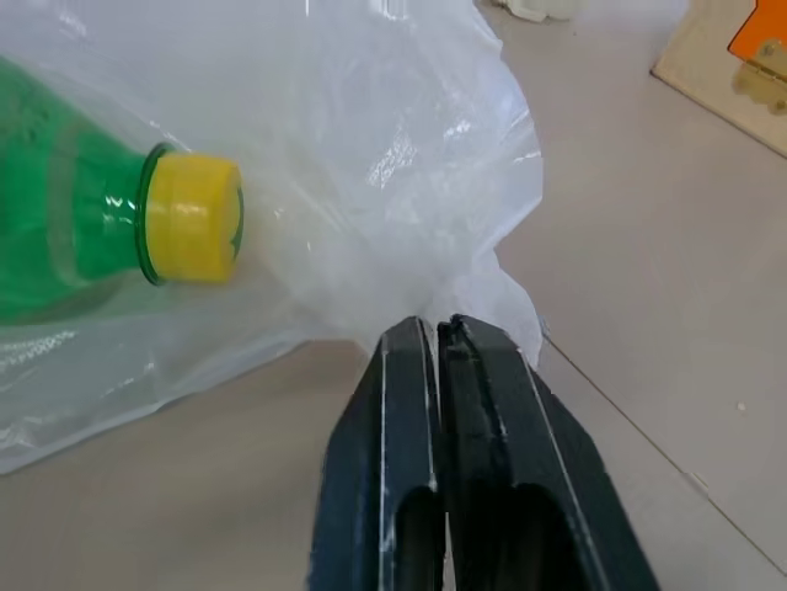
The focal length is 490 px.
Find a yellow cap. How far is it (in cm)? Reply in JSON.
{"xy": [194, 196], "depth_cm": 10.2}
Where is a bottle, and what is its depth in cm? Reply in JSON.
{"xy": [94, 209], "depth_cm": 9.9}
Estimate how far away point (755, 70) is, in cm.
22.4
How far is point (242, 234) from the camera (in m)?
0.113
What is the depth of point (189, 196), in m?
0.102
